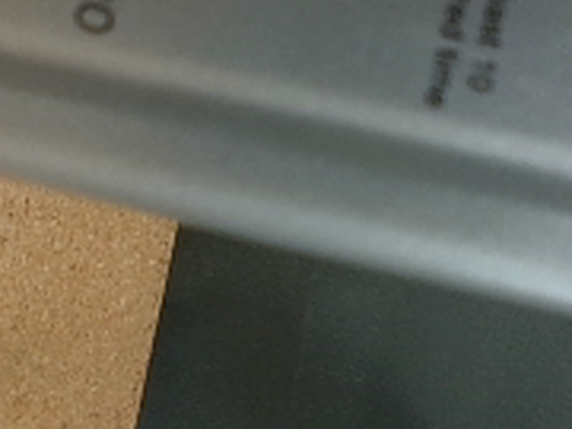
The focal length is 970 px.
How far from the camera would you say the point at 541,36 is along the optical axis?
6.1 cm

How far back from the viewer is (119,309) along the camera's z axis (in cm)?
40.1

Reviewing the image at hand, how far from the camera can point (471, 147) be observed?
63 millimetres

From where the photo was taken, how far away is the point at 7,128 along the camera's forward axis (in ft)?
0.22

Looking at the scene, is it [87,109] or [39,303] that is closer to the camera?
[87,109]

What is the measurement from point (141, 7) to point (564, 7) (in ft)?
0.09

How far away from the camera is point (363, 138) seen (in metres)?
0.06

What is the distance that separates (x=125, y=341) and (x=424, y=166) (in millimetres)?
366

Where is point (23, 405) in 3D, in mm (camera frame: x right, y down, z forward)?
(-89, 65, 340)

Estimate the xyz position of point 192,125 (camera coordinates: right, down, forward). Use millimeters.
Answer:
(-6, -6, 65)

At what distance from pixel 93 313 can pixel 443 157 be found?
1.070 feet

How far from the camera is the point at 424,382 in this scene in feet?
1.39

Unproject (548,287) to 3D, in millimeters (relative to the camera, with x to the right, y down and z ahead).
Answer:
(17, 5, 64)

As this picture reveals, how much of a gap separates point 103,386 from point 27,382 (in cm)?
7.2

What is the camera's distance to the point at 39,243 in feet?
1.04

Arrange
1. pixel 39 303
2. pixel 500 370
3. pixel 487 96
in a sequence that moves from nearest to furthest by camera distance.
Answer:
pixel 487 96 < pixel 39 303 < pixel 500 370

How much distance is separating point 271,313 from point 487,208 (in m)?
0.38

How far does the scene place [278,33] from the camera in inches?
2.49

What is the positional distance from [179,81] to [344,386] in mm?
382

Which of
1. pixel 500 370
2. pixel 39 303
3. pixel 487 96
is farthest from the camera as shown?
pixel 500 370

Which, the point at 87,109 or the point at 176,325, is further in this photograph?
the point at 176,325

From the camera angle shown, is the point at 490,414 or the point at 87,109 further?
the point at 490,414

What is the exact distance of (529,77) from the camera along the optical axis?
61mm
